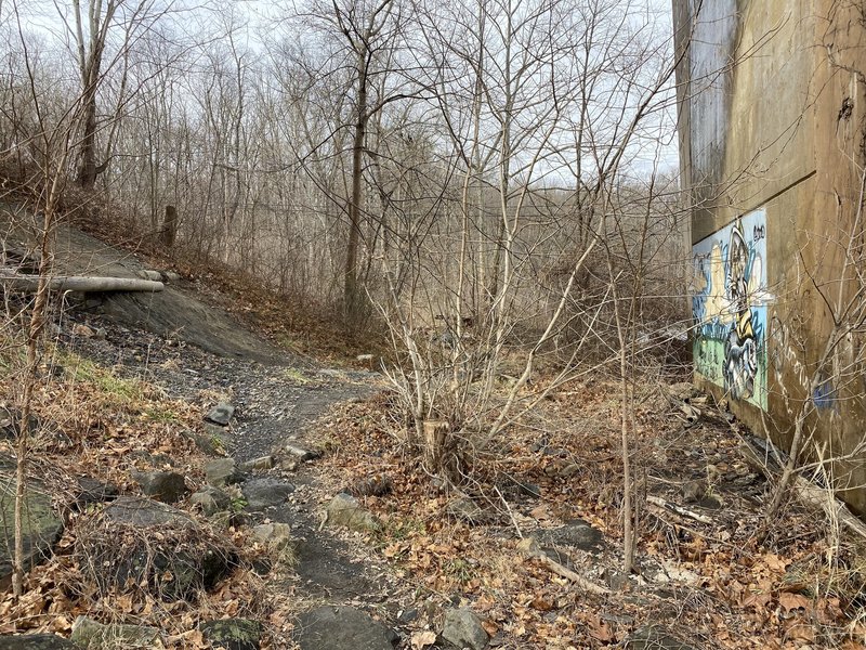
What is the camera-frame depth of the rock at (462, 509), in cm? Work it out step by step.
Edges: (446, 504), (484, 518)
True size parallel to the image plane ~ 32.6 cm
Apparent size = sqrt((484 - 446)**2 + (518 - 504)**2) = 40 px
Focal length ~ 600 px
Depth = focal length * true size / apparent size = 600 * 32.6 / 40 = 489.0 cm
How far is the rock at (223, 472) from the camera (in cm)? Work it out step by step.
Edges: (204, 473), (240, 473)
True size parallel to the image plane ~ 33.1 cm
Apparent size = 240 - 204 = 36 px
Depth = focal length * true size / apparent size = 600 * 33.1 / 36 = 551.7 cm
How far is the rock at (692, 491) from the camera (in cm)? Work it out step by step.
Edges: (681, 491), (706, 491)
True size parallel to the image plane ~ 22.2 cm
Apparent size = 706 - 681 = 25 px
Depth = focal length * true size / apparent size = 600 * 22.2 / 25 = 532.8 cm
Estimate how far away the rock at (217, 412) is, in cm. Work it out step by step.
Edges: (208, 410), (232, 418)
True size parallel to the image plane ~ 30.6 cm
Apparent size = sqrt((232 - 208)**2 + (418 - 410)**2) = 25 px
Depth = focal length * true size / apparent size = 600 * 30.6 / 25 = 734.4 cm
